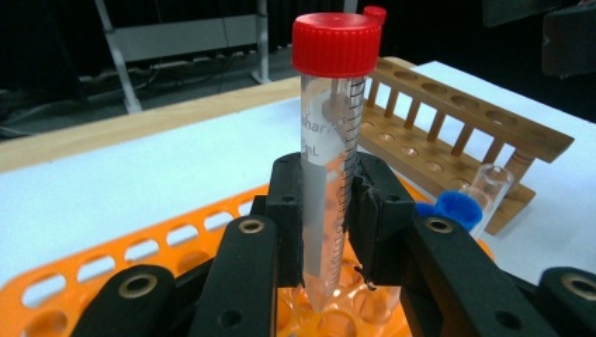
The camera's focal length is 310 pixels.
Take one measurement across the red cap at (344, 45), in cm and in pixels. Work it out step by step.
True size ≈ 1.8 cm
Edges: (293, 45), (378, 45)
Size in the image = 378 - 293 = 85 px
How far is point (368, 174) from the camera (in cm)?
8.3
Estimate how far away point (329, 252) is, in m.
0.097
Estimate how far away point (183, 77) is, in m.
1.850
